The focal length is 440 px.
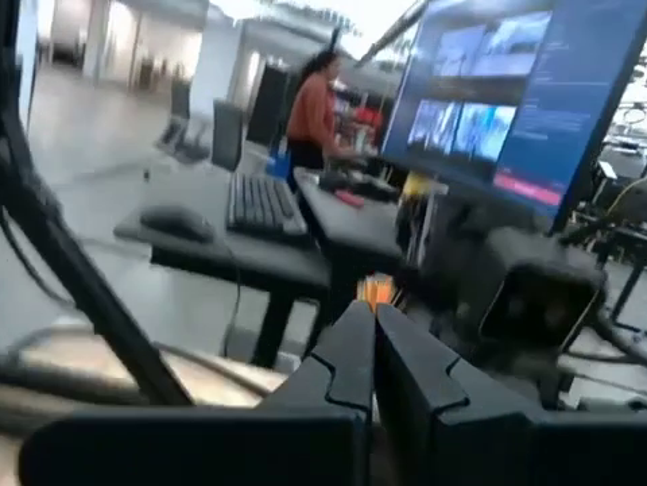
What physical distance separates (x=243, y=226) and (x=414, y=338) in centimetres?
74.8

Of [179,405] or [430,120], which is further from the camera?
[430,120]

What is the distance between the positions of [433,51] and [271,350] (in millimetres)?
938

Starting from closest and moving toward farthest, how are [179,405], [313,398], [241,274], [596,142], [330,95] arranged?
[313,398]
[179,405]
[596,142]
[241,274]
[330,95]

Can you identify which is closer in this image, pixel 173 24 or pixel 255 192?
pixel 255 192

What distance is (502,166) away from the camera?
28.65 inches

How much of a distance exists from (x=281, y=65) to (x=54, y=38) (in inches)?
90.14

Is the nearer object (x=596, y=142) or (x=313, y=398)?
(x=313, y=398)

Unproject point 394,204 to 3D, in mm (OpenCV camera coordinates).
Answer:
(185, -100, 1138)

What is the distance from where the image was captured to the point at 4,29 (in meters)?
0.291

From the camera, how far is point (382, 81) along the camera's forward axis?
4.489 metres

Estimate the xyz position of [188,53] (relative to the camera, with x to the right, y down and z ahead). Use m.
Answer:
(-1.369, -1.916, 4.441)

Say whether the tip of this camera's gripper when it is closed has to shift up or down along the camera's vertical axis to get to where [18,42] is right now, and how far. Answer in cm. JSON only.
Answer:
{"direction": "up", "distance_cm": 15.6}

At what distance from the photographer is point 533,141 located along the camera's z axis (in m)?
0.671

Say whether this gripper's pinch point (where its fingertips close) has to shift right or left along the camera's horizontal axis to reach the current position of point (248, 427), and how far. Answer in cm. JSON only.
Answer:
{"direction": "left", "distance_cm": 1.9}

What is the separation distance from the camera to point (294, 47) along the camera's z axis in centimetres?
443.4

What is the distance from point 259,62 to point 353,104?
1.050 metres

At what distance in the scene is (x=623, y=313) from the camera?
4156 mm

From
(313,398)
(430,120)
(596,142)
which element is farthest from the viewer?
(430,120)

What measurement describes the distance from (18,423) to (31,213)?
186 mm

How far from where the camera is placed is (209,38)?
4.398 meters

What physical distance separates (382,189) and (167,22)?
415.5 centimetres

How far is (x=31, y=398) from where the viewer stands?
0.395 metres

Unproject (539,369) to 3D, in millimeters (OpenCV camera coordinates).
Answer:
(97, 57, 193)

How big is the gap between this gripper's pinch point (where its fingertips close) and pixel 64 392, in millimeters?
411

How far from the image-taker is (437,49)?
1.005 meters

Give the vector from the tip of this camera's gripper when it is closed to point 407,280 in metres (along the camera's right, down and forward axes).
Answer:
(0.044, 0.006, 0.187)
